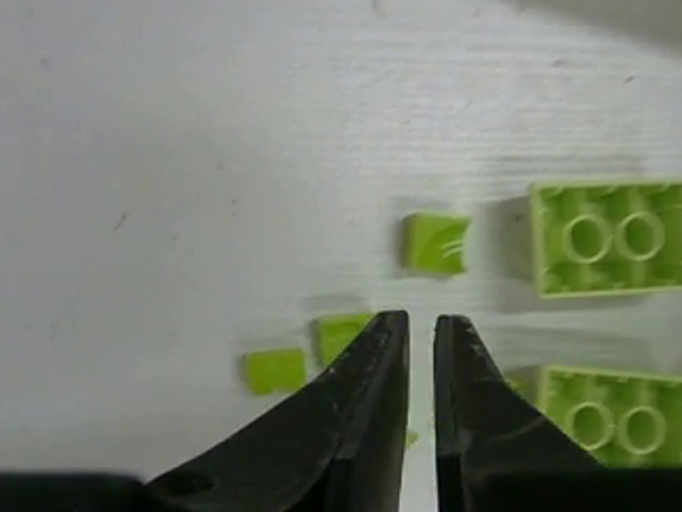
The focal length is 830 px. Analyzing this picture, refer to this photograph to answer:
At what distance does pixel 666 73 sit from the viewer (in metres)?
0.25

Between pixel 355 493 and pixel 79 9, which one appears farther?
pixel 79 9

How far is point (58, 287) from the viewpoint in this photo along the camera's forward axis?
0.746ft

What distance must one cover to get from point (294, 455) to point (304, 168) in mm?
155

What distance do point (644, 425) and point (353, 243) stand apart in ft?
0.32

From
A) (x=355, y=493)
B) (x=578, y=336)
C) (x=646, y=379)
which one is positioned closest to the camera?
(x=355, y=493)

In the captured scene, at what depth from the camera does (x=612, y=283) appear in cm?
22.4

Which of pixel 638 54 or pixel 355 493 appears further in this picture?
pixel 638 54

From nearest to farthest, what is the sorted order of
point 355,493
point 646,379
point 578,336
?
point 355,493, point 646,379, point 578,336

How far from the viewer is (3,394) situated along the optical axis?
0.739 ft

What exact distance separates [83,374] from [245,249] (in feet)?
0.17

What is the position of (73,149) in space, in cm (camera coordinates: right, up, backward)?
(-6.9, 2.8, -22.9)

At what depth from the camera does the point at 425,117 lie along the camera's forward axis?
23.9 centimetres

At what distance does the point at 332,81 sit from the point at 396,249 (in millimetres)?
51

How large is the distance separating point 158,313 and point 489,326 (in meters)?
0.09

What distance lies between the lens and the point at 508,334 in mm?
240

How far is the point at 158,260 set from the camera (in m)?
0.23

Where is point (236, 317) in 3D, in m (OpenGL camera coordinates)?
(-0.027, -0.017, -0.232)

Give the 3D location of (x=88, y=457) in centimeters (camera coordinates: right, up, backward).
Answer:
(-6.4, -5.2, -22.7)

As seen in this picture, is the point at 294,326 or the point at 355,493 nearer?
the point at 355,493

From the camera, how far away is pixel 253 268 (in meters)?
0.23

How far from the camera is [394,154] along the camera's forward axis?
23.7 centimetres
